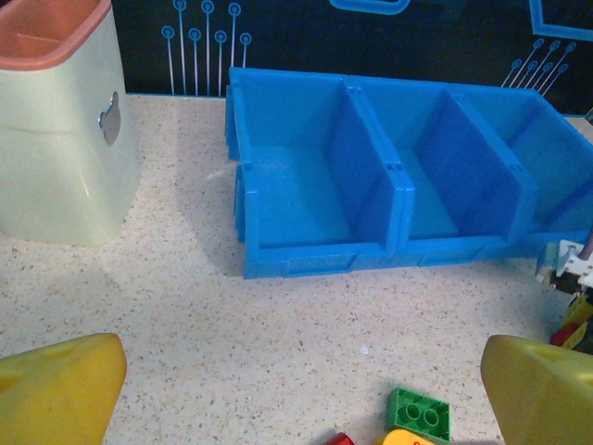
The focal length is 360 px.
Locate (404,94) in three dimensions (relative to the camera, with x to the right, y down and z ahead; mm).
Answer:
(147, -174, 490)

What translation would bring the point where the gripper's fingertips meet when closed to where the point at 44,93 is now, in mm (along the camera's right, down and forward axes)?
(-166, -118, 140)

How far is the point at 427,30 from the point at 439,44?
0.04 metres

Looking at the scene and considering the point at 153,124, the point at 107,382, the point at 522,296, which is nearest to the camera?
the point at 107,382

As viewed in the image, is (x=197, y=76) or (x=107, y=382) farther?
(x=197, y=76)

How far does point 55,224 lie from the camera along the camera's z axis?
33.9 cm

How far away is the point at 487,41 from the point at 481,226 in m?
0.38

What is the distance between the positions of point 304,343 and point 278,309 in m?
0.04

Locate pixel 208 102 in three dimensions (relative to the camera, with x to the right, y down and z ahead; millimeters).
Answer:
(-139, -188, 565)

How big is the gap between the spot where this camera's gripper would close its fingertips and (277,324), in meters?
0.27

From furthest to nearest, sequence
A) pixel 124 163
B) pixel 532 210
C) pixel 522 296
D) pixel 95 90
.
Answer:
pixel 522 296 → pixel 532 210 → pixel 124 163 → pixel 95 90

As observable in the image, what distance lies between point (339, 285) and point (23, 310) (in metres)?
0.30

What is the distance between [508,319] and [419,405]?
0.17 metres

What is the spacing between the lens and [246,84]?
432 millimetres

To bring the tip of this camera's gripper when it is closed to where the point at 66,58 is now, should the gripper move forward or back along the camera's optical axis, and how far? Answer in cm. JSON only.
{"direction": "forward", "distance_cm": 14.1}

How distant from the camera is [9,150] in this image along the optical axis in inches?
10.44

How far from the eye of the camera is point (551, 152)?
511 mm

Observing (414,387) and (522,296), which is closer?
(414,387)

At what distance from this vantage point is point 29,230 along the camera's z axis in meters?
0.35

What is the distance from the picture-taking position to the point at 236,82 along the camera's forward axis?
0.41 meters

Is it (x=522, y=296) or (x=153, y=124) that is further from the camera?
(x=153, y=124)

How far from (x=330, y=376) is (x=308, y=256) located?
11.2cm

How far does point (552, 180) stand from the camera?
0.51 metres

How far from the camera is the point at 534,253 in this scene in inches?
17.08

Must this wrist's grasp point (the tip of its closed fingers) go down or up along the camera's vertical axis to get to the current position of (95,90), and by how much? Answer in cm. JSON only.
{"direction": "up", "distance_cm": 13.8}

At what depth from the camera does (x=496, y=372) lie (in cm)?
8.7

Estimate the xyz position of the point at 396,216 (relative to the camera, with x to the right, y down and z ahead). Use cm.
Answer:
(9.7, -0.5, 35.2)
